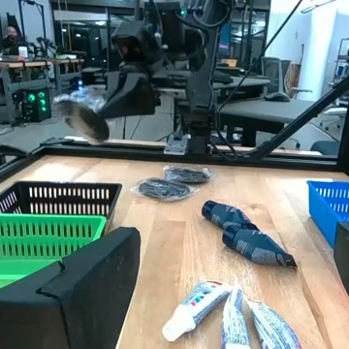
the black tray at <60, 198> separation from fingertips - 41.5 centimetres
